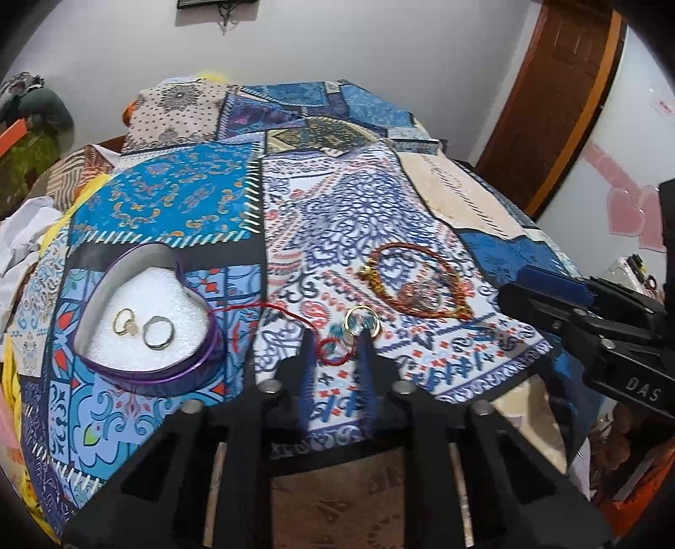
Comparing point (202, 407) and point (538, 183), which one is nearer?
point (202, 407)

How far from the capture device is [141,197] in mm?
207

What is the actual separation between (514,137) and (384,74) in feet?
3.60

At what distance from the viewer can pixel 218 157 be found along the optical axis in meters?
0.31

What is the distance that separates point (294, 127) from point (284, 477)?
0.49m

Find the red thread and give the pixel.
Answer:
(291,314)

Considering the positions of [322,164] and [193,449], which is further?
[322,164]

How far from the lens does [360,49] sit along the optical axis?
3.458 feet

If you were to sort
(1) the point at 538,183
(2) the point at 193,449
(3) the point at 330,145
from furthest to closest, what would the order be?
(1) the point at 538,183, (3) the point at 330,145, (2) the point at 193,449

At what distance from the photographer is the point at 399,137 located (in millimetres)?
554

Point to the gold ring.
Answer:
(359, 322)

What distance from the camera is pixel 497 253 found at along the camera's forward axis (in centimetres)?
19.8

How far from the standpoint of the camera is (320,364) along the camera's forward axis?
0.12 metres

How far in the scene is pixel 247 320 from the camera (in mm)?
162

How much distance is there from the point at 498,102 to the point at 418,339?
7.699 ft

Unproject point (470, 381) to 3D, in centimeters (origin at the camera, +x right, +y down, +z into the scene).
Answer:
(6.6, 5.4, 10.9)

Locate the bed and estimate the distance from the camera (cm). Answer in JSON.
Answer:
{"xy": [484, 203], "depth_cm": 31.2}

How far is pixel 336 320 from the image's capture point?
0.14 metres

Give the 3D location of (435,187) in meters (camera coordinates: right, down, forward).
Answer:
(0.124, -0.108, 0.304)
